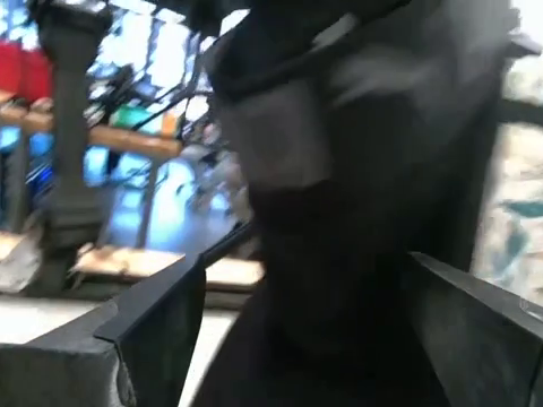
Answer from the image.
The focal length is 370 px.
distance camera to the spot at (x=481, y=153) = 100mm
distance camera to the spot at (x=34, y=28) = 472mm
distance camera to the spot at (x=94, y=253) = 640mm
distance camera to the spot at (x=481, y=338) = 71mm
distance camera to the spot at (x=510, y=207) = 2166mm
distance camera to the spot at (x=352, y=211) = 99mm
